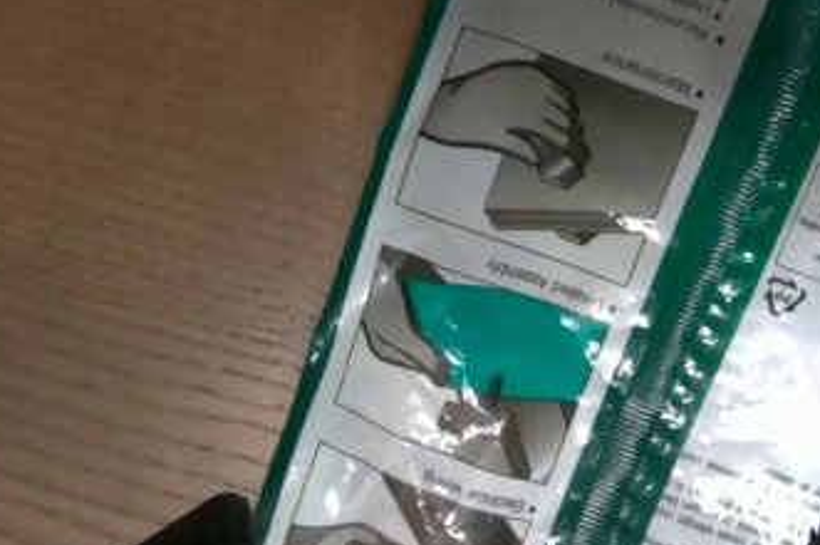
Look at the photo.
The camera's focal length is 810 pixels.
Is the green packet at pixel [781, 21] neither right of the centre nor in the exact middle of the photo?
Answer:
no
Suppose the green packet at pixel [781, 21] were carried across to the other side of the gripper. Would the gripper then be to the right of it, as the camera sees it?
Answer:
yes
